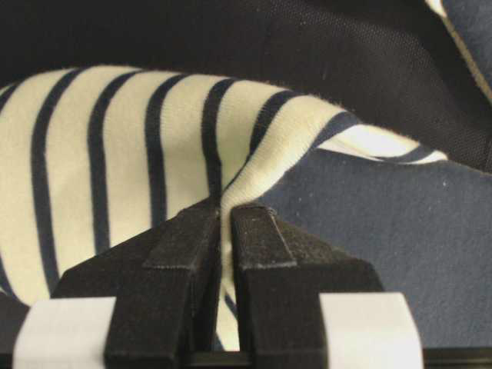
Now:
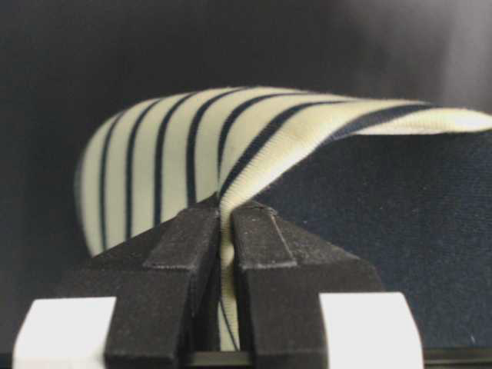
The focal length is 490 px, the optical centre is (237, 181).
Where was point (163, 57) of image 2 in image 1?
out of view
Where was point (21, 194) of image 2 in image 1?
out of view
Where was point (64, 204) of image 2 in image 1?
out of view
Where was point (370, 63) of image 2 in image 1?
out of view
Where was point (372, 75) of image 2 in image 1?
out of view
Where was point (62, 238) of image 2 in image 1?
out of view
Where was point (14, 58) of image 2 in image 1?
out of view
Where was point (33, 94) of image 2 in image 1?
out of view
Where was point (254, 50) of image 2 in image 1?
out of view
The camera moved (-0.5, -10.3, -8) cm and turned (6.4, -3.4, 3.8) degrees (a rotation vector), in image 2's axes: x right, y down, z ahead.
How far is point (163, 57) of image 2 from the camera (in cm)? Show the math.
Same point in image 1: out of view, so can't triangulate
Estimated depth ≈ 27.3 cm
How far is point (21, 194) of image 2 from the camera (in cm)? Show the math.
Same point in image 1: out of view, so can't triangulate
Estimated depth ≈ 28.4 cm
